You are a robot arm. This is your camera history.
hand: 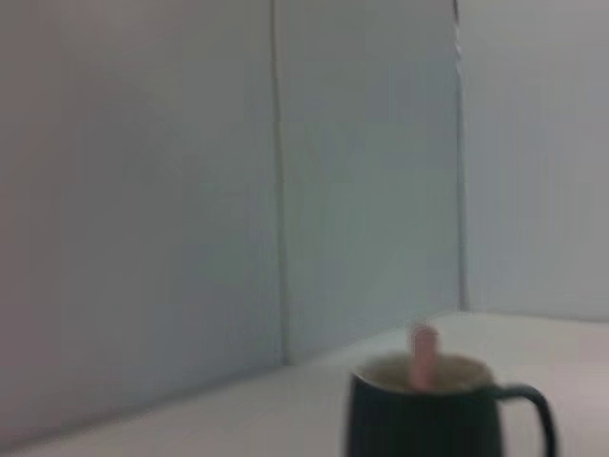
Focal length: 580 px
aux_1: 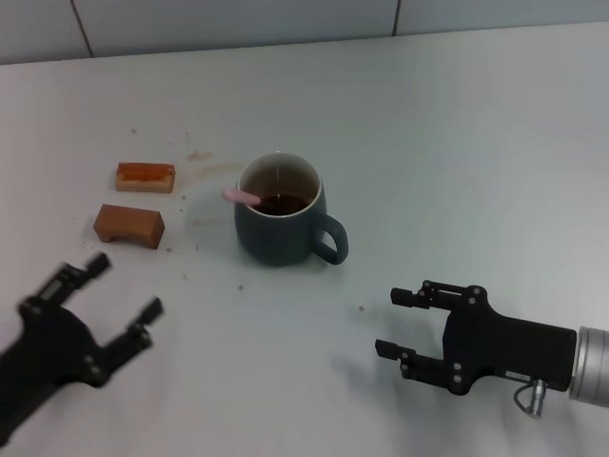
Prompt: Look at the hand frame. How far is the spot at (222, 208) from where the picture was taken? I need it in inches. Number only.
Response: 24.1

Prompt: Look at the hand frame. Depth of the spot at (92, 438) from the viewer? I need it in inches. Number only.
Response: 19.7

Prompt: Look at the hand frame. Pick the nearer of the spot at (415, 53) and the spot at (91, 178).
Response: spot at (91, 178)

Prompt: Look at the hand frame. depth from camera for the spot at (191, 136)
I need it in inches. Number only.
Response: 23.0

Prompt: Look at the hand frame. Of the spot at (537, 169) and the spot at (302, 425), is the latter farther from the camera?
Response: no

